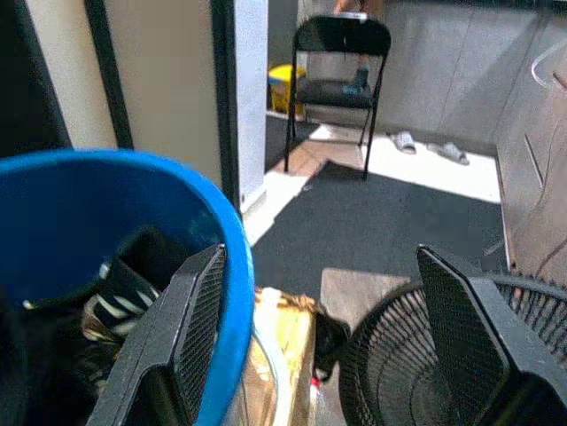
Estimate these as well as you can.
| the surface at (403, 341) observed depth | 41.9cm |
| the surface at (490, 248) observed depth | 120.7cm |
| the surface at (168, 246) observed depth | 26.8cm |
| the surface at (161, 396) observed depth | 6.8cm |
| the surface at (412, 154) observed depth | 172.9cm |
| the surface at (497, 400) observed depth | 6.9cm |
